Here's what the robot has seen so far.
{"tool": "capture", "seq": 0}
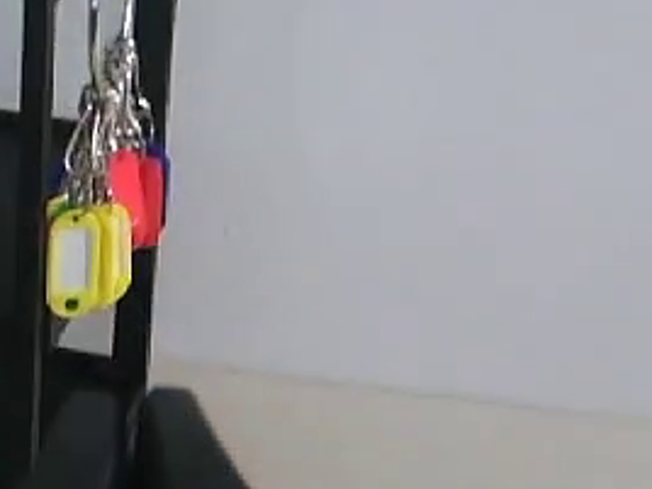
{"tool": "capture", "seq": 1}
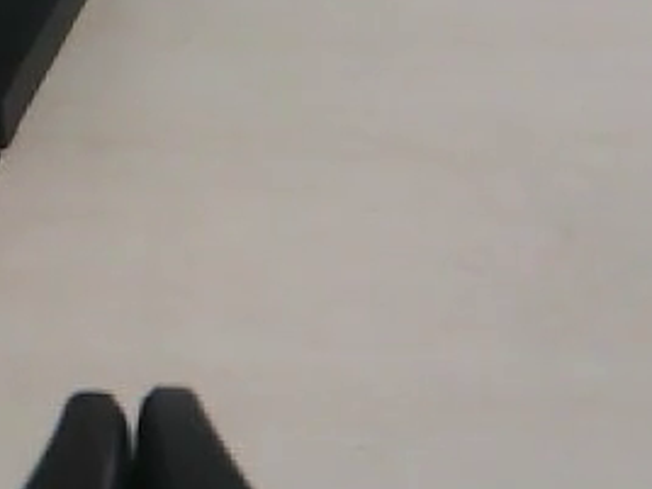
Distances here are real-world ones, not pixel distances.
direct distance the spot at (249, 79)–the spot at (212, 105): 2.5 centimeters
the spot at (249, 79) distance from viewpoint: 50.6 centimeters
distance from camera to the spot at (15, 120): 46.4 centimeters
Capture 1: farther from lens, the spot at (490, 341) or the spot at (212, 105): The spot at (212, 105)
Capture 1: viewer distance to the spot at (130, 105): 48.6 centimeters
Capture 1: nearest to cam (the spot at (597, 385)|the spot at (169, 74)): The spot at (597, 385)
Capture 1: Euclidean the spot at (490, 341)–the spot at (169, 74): 19.2 centimeters
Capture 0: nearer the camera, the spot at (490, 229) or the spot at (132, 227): The spot at (132, 227)
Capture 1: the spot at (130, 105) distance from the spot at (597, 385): 21.4 centimeters
